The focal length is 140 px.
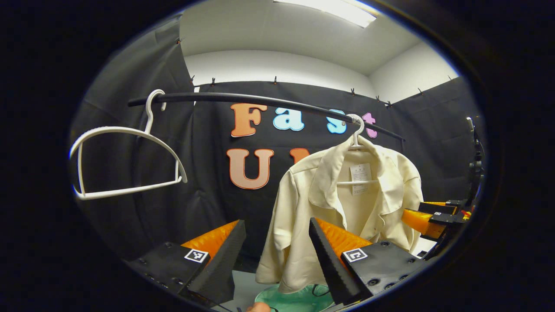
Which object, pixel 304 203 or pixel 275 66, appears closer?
pixel 304 203

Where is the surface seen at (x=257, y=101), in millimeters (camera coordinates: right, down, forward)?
(-34, -113, 224)

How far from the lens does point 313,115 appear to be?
1.00 metres

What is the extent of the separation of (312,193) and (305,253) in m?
0.20

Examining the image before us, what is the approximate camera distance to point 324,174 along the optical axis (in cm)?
30.3

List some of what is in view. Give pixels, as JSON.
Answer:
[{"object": "shirt", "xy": [342, 208]}]

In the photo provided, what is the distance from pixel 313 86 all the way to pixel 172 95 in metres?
1.27

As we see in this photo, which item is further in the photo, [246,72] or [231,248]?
[246,72]

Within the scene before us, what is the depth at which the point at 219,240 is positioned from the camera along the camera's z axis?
8.8cm

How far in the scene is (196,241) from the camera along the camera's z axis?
7.9cm

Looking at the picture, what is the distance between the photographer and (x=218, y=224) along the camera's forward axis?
2.857 feet

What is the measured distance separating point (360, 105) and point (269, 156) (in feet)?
3.14

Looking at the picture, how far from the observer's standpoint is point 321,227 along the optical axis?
11.4 cm

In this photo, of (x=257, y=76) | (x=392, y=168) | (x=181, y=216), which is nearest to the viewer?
(x=392, y=168)

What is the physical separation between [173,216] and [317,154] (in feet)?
2.62

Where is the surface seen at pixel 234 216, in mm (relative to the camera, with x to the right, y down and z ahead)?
(-315, 502, 923)

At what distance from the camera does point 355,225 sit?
0.28 m

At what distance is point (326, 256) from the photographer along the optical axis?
0.225 ft
